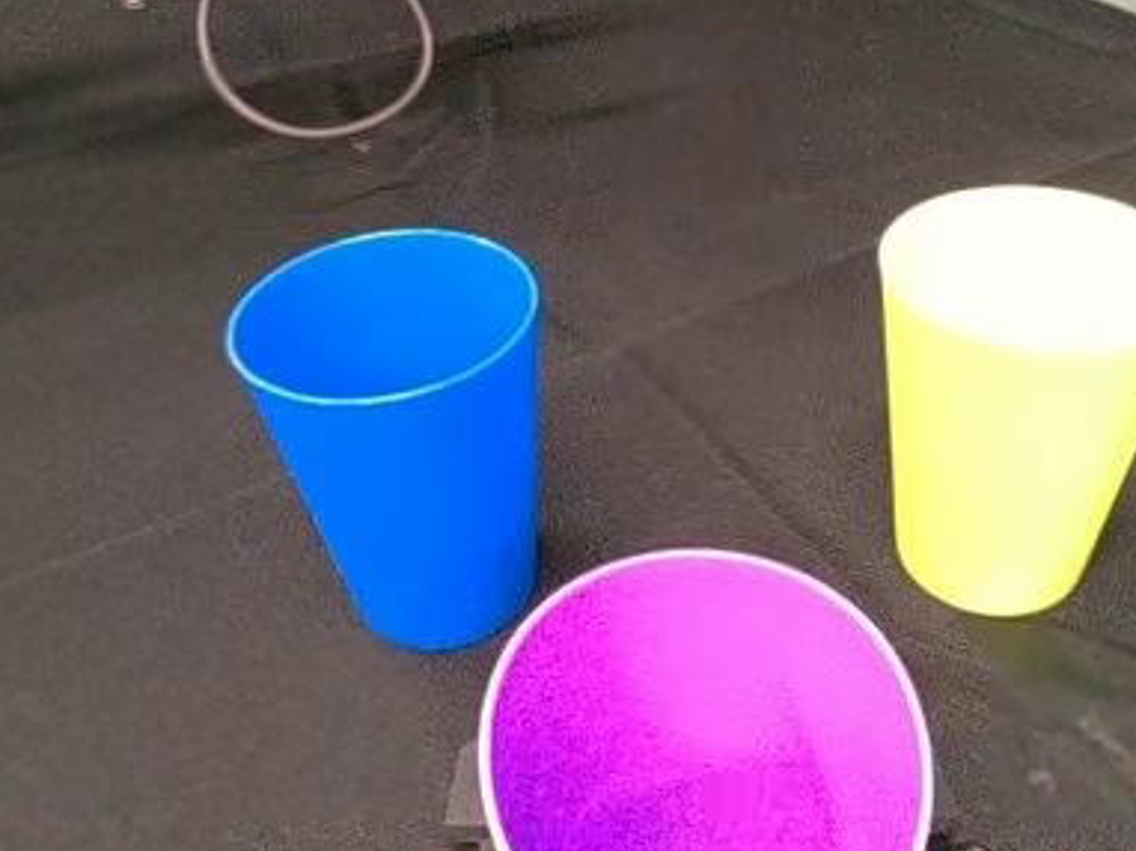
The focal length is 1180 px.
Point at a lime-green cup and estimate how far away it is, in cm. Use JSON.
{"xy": [1033, 397], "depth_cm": 21.8}
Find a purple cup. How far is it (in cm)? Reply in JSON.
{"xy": [706, 784], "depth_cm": 18.9}
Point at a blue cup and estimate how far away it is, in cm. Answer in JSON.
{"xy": [397, 438], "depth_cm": 22.0}
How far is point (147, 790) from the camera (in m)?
0.25
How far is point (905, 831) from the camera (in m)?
0.16
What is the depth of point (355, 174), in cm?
46.9
